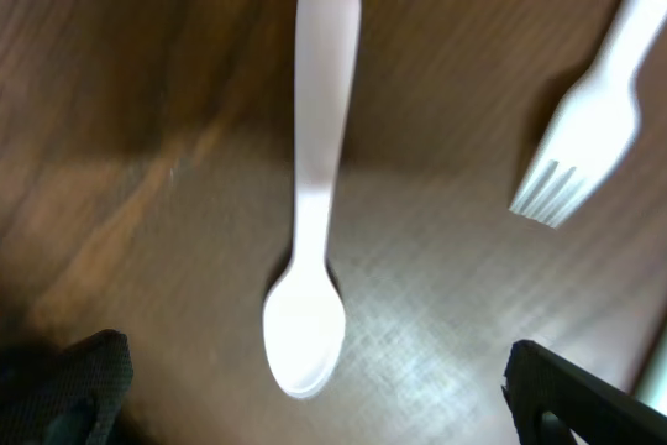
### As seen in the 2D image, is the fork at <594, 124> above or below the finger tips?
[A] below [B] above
B

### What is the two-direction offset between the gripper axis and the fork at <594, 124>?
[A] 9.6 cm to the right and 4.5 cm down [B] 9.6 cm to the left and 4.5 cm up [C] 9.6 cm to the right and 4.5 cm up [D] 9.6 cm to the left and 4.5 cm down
C

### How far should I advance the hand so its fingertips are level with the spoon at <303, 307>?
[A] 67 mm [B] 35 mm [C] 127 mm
A

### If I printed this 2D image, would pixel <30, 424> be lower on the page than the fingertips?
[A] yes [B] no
A

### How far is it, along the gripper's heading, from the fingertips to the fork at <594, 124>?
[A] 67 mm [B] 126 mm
A

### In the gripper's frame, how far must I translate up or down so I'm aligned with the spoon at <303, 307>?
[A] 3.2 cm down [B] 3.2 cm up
A

